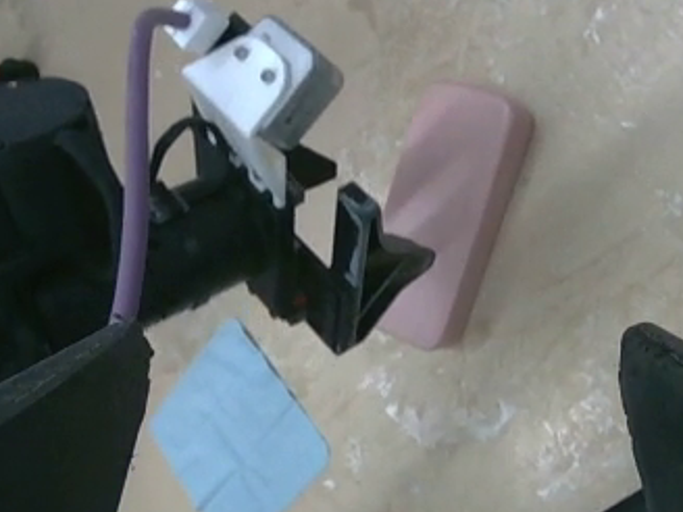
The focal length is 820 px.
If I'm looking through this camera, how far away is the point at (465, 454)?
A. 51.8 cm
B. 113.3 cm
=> A
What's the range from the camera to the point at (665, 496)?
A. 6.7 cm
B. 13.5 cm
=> B
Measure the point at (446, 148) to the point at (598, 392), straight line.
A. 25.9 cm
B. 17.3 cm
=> B
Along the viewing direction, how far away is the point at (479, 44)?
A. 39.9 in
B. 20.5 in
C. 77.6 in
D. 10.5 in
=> B
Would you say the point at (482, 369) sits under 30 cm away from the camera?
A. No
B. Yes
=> A
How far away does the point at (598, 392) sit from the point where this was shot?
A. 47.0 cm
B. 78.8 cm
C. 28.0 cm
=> A
